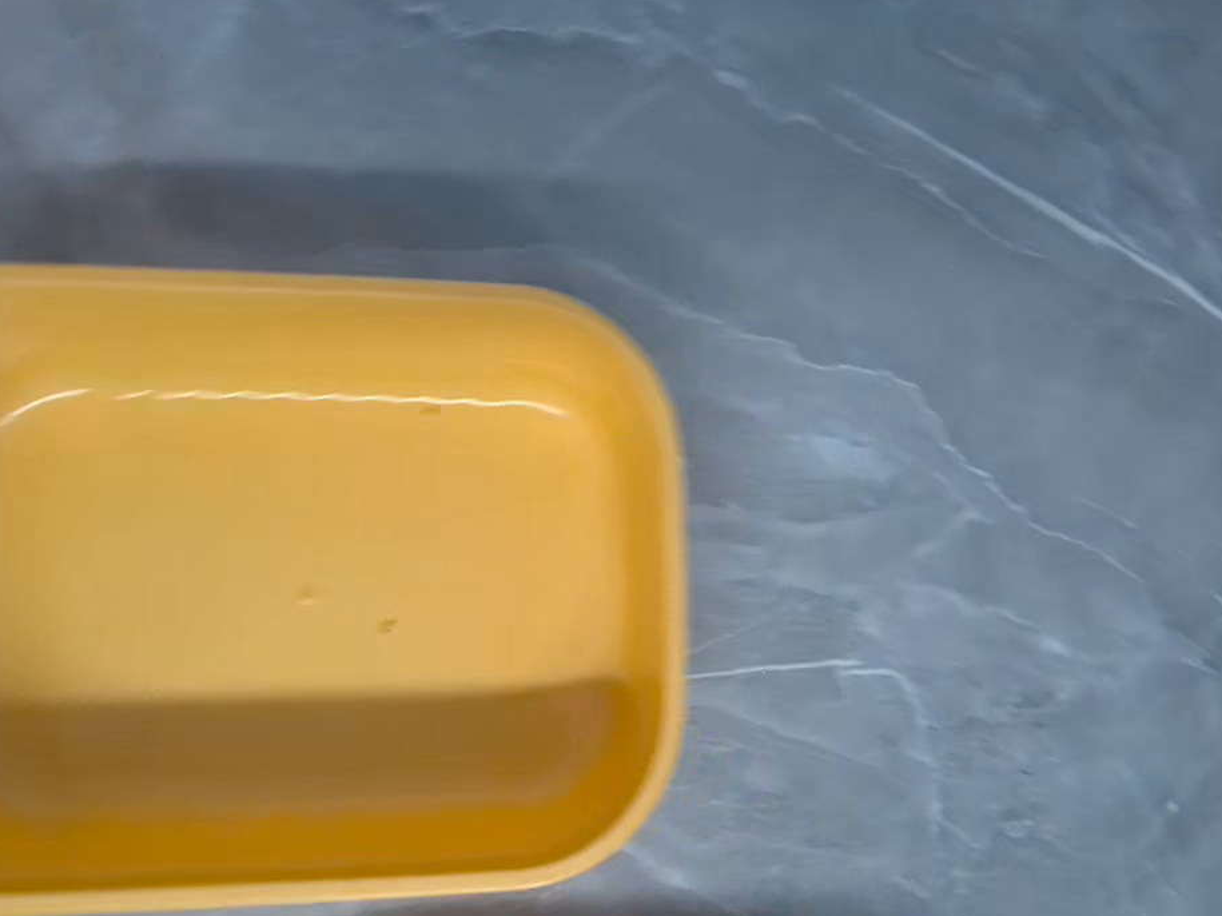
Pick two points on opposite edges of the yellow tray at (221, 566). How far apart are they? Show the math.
True size ≈ 16.3 cm
Edges: (217, 274), (217, 905)
Apparent size = 905 - 274 = 631 px
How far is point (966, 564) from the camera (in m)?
0.348
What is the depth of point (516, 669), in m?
0.319
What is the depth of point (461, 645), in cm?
31.7
